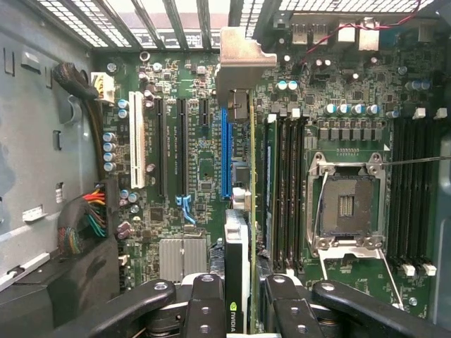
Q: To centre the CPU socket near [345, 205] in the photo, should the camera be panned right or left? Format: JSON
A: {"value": "right"}
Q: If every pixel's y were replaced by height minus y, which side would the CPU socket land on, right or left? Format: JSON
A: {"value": "right"}
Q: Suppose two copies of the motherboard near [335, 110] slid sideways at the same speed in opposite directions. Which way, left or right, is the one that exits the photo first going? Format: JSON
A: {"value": "right"}
